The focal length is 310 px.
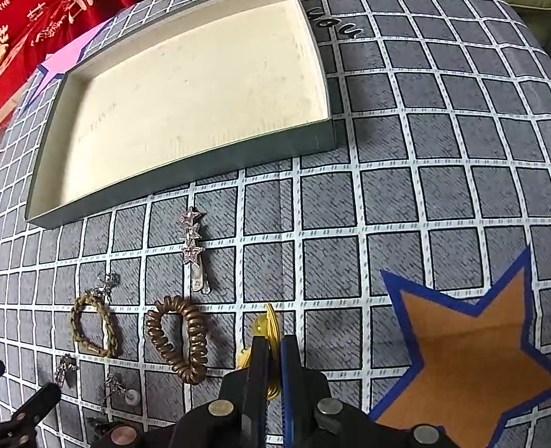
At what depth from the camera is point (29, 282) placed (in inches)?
10.17

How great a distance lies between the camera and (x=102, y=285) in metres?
0.224

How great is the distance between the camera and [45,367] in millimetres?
224

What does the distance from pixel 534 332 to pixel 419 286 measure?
0.292ft

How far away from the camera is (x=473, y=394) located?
139 millimetres

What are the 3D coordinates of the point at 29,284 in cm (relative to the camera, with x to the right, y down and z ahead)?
(-26.4, 5.4, 25.7)

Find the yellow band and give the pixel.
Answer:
[267, 328]

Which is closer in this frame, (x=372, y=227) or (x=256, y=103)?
(x=372, y=227)

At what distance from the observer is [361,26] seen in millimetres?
239

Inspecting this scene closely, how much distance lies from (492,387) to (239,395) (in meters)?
0.161

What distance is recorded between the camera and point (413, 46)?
221 mm

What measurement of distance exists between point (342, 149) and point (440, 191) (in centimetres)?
7.0

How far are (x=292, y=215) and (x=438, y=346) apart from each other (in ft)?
0.397

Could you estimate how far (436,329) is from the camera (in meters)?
0.158

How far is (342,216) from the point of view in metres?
0.193

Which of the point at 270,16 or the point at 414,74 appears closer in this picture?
the point at 414,74

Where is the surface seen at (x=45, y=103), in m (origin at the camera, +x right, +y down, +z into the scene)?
(-0.348, -0.201, 0.362)

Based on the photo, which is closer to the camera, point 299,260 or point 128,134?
point 299,260
